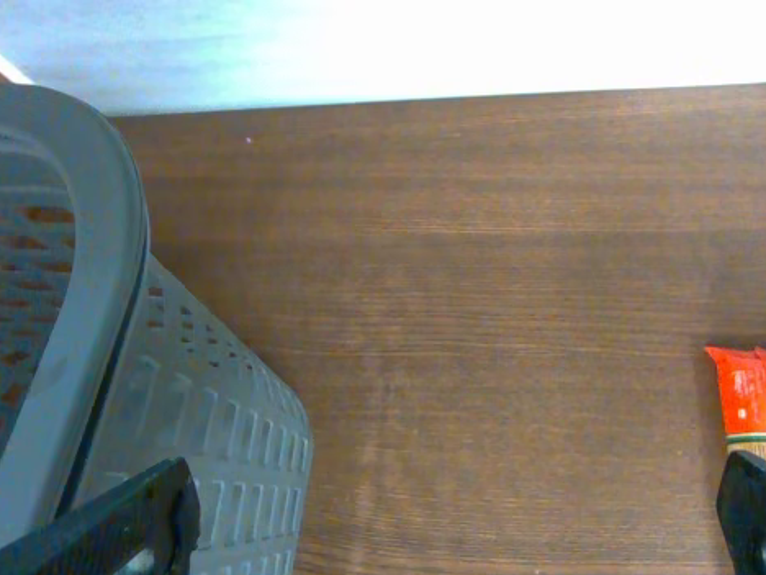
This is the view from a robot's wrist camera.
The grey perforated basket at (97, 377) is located 10.6 cm from the end effector's fingertips.
